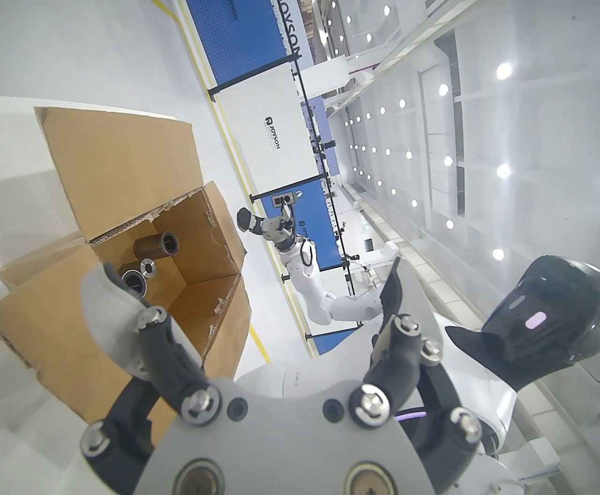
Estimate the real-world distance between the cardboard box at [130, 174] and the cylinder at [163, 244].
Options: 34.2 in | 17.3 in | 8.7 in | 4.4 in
8.7 in
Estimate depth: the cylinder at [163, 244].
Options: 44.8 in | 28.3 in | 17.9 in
17.9 in
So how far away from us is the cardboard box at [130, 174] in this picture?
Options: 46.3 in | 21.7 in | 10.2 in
10.2 in
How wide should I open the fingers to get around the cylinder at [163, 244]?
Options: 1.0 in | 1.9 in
1.9 in
